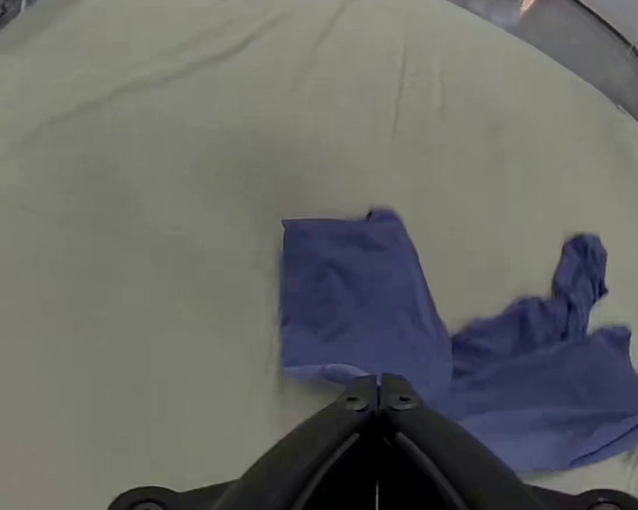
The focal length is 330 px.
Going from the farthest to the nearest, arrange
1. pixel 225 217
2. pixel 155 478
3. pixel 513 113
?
1. pixel 513 113
2. pixel 225 217
3. pixel 155 478

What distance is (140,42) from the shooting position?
0.410m

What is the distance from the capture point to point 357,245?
34.6 centimetres

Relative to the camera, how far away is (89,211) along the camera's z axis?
0.308m

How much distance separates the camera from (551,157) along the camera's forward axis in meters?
0.502

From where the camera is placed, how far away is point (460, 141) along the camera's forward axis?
0.454m

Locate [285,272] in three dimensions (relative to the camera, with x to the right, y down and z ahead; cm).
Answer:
(-3.3, 1.7, 32.4)

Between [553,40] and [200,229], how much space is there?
376.8 centimetres

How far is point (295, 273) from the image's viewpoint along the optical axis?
0.323 m

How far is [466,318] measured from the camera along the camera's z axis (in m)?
0.346

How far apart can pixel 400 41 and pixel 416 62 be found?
0.223 feet

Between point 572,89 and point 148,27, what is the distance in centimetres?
105.1

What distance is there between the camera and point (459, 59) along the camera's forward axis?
1.833 ft

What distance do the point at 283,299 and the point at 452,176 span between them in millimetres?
284

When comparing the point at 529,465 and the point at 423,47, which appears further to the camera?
the point at 423,47

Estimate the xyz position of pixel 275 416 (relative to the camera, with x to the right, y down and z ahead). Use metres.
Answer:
(-0.042, 0.143, 0.277)

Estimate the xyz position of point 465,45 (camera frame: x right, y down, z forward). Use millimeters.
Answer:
(313, -470, 595)

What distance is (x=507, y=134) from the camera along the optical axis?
19.33 inches

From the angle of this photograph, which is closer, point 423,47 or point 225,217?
point 225,217

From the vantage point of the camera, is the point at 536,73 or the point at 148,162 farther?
the point at 536,73

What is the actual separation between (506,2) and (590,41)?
1.890 meters

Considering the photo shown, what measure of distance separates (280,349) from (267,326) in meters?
0.024

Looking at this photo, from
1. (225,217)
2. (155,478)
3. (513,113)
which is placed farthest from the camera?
(513,113)
